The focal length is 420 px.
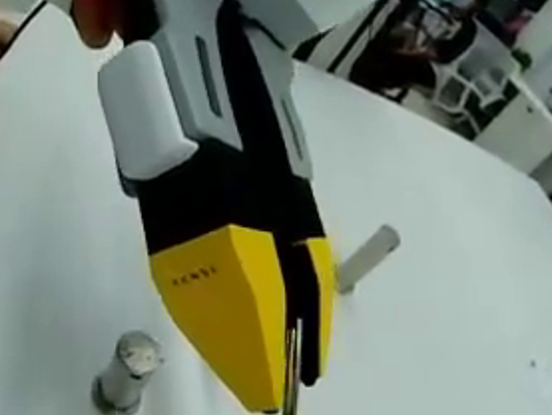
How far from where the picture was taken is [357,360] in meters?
0.292

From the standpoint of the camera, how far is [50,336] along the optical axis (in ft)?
0.643

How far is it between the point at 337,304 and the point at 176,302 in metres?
0.239

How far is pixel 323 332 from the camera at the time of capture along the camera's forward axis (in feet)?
0.421

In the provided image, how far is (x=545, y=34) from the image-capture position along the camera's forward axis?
455.8 cm

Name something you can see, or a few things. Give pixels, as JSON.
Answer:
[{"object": "thin silvery wire cotter pin", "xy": [291, 362]}]

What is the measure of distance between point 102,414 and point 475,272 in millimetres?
442

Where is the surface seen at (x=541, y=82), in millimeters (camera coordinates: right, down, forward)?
(3561, -1749, 4760)

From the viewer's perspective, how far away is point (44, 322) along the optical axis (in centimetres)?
19.9

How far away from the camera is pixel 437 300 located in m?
0.393

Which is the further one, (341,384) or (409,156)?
(409,156)

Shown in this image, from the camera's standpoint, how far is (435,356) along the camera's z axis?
0.338 meters

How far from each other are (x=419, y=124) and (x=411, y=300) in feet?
1.397

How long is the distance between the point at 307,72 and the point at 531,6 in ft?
19.297

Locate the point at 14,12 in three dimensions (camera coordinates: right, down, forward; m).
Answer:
(-0.607, -0.474, 0.788)

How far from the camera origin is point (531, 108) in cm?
292.9

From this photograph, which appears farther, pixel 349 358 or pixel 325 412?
pixel 349 358

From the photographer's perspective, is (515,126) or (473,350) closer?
(473,350)
